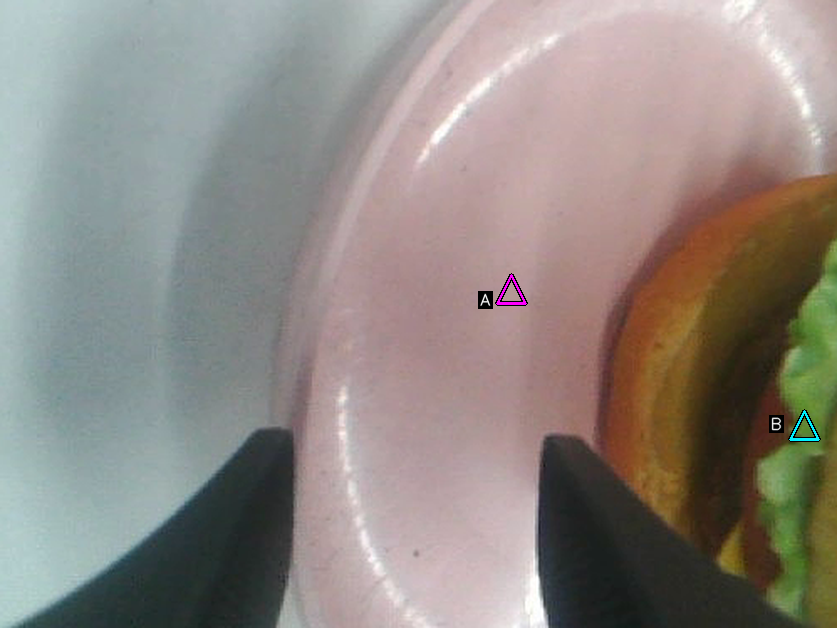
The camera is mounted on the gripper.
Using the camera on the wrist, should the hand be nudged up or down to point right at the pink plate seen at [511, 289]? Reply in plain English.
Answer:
For pointing at the pink plate seen at [511, 289], the required shift in the wrist image is up.
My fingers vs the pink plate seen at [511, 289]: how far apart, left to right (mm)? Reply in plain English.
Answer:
The off-center distance of the pink plate seen at [511, 289] from the gripper centerline is 18 mm right.
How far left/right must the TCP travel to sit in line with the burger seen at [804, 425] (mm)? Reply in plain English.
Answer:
The lateral shift required before the jaws line up with the burger seen at [804, 425] is 69 mm right.
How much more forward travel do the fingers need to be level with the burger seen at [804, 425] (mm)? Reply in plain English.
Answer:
In the pointing direction, the distance still to close between the jaws and the burger seen at [804, 425] is 30 mm.
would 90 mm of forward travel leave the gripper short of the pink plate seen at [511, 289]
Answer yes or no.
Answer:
no
